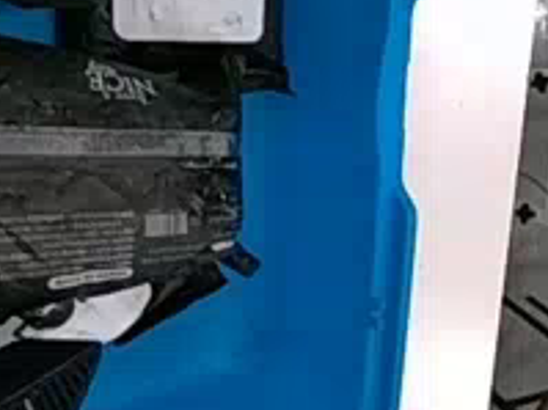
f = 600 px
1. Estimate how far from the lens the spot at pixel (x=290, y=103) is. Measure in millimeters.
257 millimeters
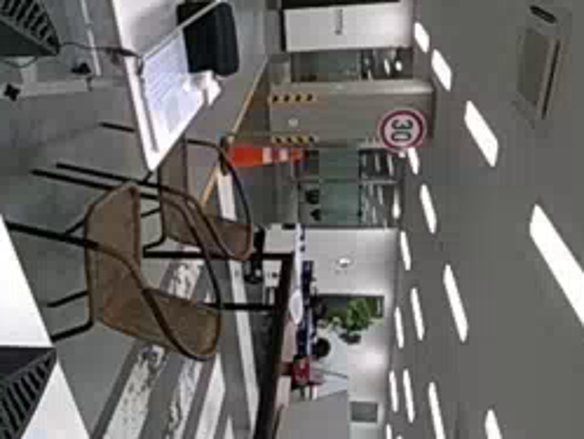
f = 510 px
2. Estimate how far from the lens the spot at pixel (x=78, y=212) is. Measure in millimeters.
2256 millimeters
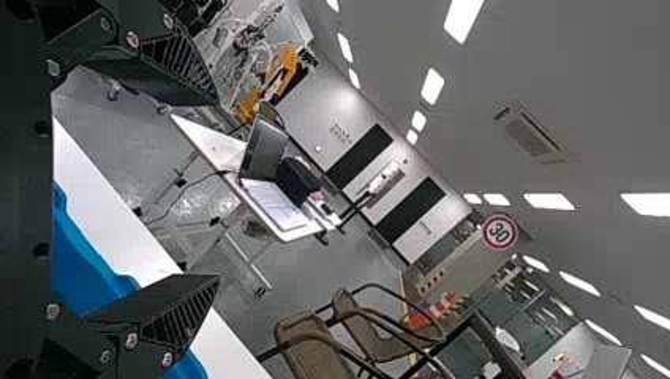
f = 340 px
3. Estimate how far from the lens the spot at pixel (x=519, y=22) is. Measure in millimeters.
2728 millimeters
